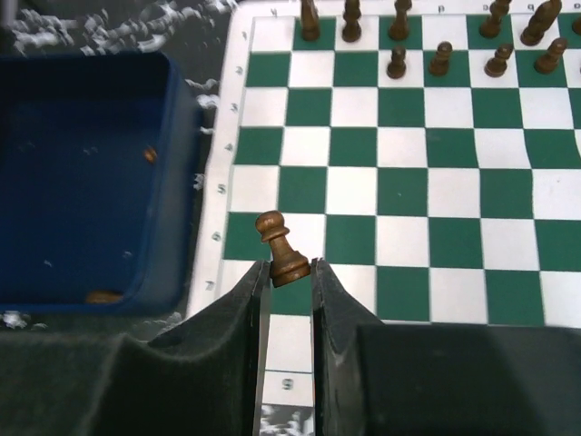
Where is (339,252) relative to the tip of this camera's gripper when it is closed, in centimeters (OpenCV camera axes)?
(3.5, 0.6, 13.0)

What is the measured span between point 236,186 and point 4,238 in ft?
0.62

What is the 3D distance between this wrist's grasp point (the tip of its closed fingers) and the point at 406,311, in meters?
0.14

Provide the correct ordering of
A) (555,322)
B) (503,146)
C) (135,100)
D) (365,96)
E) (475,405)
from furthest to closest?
(135,100) → (365,96) → (503,146) → (555,322) → (475,405)

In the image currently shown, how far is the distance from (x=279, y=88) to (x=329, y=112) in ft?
0.16

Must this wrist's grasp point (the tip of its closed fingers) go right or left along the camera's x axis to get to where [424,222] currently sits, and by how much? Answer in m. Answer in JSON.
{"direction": "right", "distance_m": 0.096}

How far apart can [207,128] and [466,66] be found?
218 millimetres

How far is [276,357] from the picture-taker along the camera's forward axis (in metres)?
0.26

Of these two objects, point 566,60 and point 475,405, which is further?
point 566,60

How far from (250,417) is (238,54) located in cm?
32.5

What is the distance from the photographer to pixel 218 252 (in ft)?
0.96

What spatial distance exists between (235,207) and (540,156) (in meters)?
0.23

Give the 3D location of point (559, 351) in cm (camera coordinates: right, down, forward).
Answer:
(2.3, 1.1, 3.2)

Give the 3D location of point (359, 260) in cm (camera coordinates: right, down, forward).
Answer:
(4.9, 3.0, 27.6)

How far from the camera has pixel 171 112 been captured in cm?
27.2

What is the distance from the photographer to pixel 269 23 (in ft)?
1.16

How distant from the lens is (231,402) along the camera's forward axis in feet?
0.21

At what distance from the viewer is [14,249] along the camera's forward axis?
0.32m

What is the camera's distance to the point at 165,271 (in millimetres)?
263

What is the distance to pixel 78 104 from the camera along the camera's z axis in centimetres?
35.2

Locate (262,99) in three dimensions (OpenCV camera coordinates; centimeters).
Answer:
(-2.3, -9.8, 32.9)

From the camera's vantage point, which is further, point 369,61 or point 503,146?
point 369,61

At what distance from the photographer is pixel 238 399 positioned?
7.0 centimetres

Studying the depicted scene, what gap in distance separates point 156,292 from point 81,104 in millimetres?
200

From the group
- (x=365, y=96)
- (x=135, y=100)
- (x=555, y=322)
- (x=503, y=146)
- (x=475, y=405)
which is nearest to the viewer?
(x=475, y=405)

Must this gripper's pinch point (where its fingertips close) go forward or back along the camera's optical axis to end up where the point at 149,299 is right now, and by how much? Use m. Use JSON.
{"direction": "forward", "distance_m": 0.101}

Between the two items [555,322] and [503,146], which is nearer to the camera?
[555,322]
